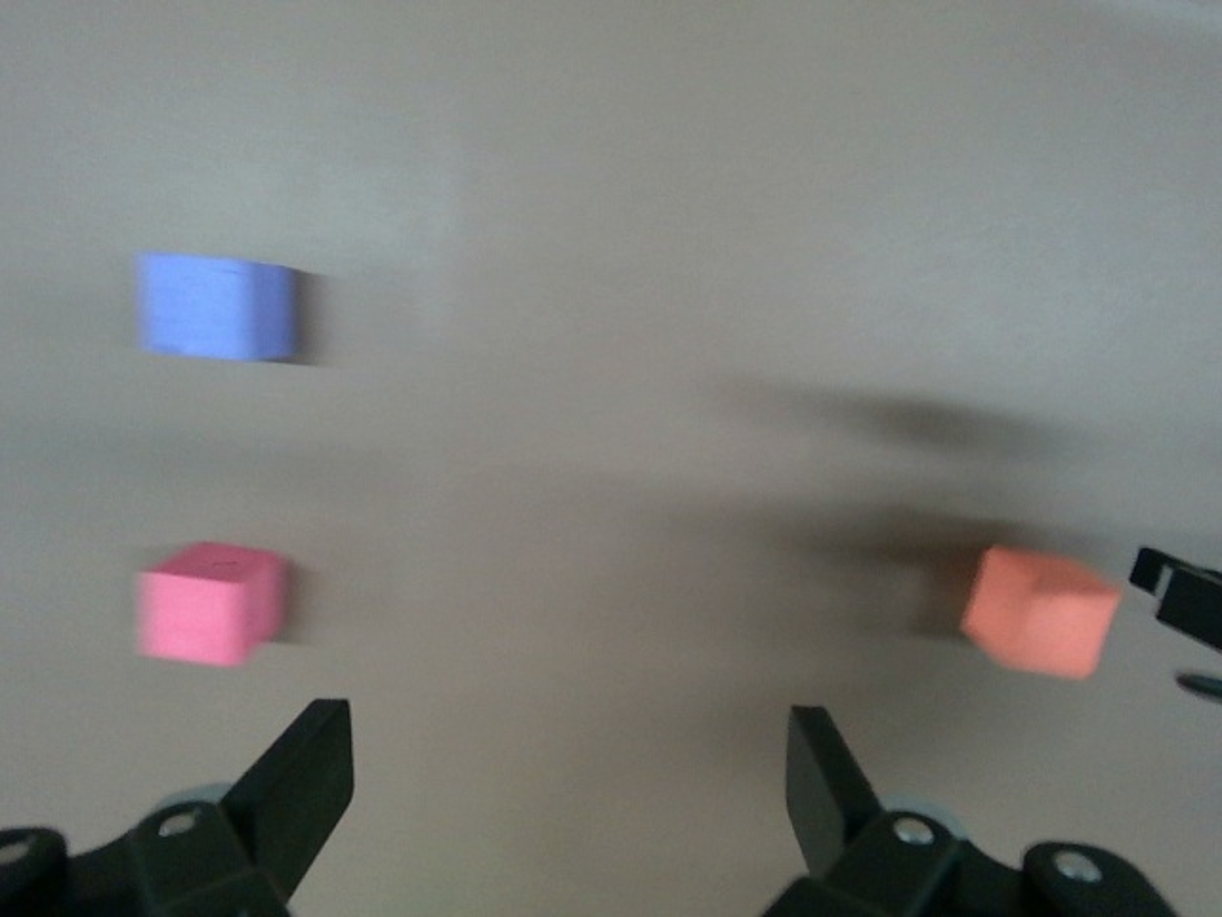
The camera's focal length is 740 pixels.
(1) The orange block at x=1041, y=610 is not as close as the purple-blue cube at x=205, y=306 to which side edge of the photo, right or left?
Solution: Left.
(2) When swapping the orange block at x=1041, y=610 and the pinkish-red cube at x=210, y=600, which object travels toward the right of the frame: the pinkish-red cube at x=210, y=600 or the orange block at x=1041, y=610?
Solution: The pinkish-red cube.
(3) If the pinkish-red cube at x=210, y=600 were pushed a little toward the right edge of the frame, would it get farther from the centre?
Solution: No.
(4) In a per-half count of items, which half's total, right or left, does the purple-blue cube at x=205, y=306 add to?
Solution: Left.
